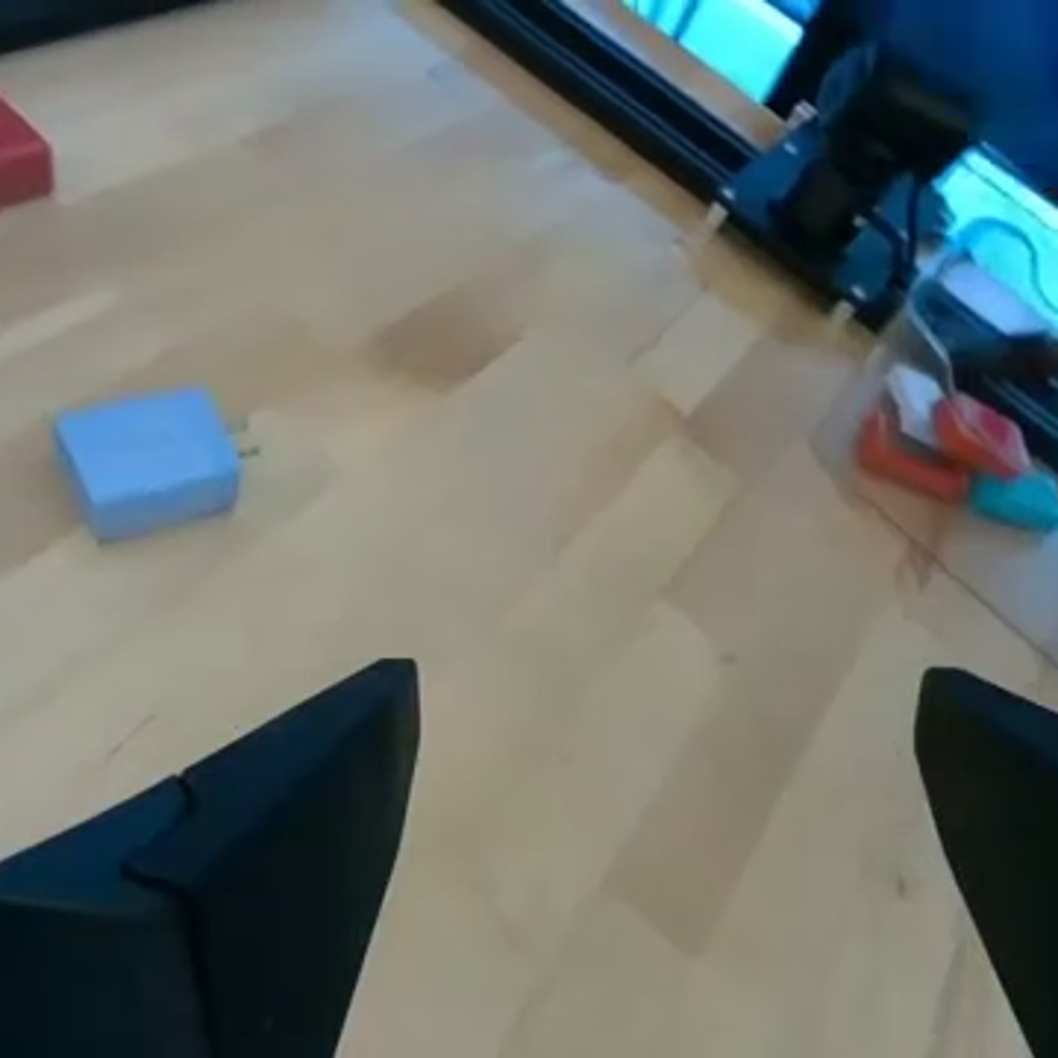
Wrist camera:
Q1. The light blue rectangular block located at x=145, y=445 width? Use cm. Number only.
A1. 5.8

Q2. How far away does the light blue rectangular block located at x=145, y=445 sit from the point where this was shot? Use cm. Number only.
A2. 35.7

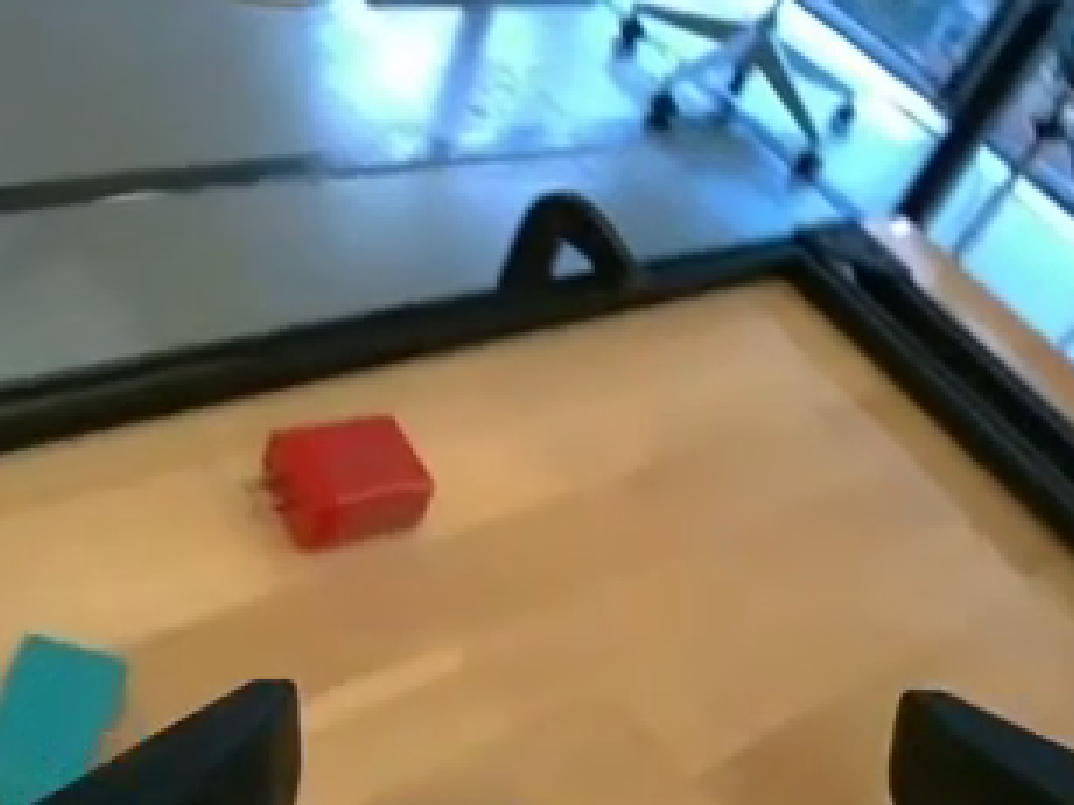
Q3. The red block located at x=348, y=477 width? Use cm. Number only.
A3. 6.2

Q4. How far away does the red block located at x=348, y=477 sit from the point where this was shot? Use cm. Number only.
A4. 45.5

